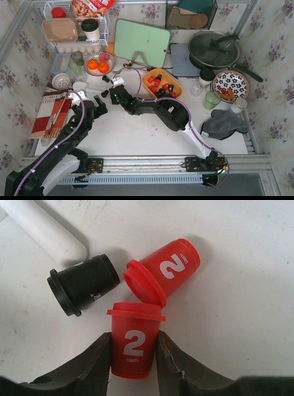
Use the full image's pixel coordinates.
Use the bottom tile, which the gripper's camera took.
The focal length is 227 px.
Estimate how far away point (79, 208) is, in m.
0.192
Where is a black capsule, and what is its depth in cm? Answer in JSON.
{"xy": [84, 284], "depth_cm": 14.4}
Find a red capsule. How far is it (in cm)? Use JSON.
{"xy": [133, 345], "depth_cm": 12.9}
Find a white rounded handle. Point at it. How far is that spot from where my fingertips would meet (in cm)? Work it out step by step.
Where the fingertips would meet: pixel (125, 339), depth: about 14.9 cm
White rounded handle: pixel (41, 224), depth: about 18.0 cm
Ahead = object depth - fingertip depth = 18.0 - 14.9 = 3.1 cm
Right of the fingertips: about -6.9 cm
Down from the fingertips: about -8.8 cm
Distance = sqrt(ahead^2 + right^2 + down^2) = sqrt(3.1^2 + (-6.9)^2 + (-8.8)^2) = 11.6 cm
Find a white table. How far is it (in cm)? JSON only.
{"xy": [248, 321], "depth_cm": 14.1}
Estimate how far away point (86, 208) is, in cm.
19.1
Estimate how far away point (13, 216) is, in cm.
19.3
